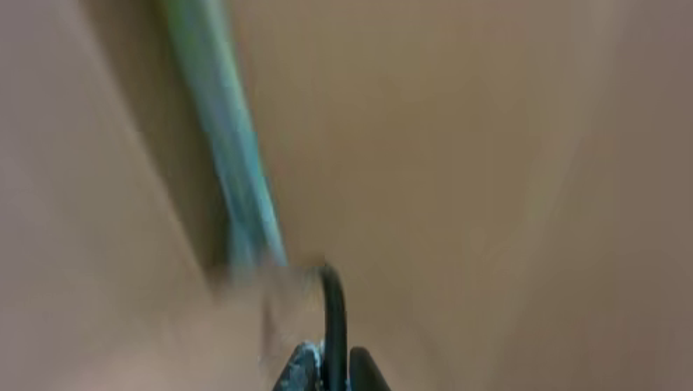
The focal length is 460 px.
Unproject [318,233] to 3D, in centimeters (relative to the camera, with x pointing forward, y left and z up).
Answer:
(31.5, 1.9, -2.6)

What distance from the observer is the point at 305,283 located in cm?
38.9

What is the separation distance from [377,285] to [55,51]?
0.710 feet

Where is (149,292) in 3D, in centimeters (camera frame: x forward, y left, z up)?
(35.0, 15.4, -7.5)

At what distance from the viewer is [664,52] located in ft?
0.291

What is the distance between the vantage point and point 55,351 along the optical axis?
1.060 feet

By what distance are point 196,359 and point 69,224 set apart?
13.9cm

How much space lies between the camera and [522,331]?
0.575 ft

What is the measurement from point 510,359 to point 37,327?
11.93 inches

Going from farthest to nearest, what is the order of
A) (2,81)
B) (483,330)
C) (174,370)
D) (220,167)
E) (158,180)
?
(220,167) > (174,370) > (158,180) > (2,81) > (483,330)

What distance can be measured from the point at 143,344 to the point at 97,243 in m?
0.105

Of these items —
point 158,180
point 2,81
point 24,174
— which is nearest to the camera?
point 2,81

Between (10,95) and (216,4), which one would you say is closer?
(10,95)

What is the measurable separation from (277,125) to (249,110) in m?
0.038

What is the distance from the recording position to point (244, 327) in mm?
365

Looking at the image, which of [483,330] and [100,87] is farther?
[100,87]

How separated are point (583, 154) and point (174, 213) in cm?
28.6

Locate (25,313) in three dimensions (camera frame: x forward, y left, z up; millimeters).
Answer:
(293, 211, -78)

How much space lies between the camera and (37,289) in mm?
291

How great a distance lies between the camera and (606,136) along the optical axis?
107 millimetres

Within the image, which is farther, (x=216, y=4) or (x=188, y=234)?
(x=188, y=234)

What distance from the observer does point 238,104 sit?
31.4cm

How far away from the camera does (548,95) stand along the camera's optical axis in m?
0.115
